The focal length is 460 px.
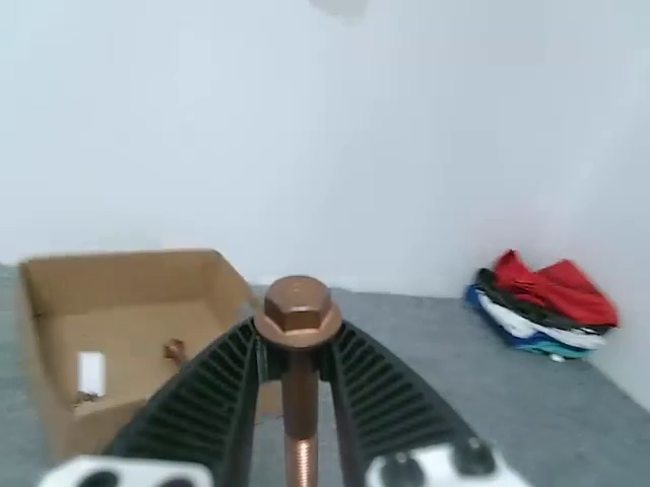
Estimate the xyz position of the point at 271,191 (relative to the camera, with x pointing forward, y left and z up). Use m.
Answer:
(0.563, 0.064, 0.065)

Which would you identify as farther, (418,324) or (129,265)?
(418,324)

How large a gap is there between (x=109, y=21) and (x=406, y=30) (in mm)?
315

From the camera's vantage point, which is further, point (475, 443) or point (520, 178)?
point (520, 178)

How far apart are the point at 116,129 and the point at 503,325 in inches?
23.03

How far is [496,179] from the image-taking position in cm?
69.6

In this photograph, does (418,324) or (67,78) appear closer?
(67,78)

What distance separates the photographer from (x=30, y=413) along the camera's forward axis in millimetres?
339

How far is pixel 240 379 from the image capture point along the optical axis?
99 millimetres

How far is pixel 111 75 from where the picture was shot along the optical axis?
0.440m

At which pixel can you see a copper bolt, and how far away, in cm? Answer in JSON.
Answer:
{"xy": [297, 366], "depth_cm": 11.7}

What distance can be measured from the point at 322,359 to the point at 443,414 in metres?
0.038

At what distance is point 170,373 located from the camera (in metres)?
0.415

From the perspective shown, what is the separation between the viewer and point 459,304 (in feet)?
2.543

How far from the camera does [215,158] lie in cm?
51.7

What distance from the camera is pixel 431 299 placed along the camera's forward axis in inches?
29.69

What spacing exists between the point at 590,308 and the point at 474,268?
0.586 ft

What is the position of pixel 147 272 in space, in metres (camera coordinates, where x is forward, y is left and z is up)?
(0.475, 0.182, -0.030)
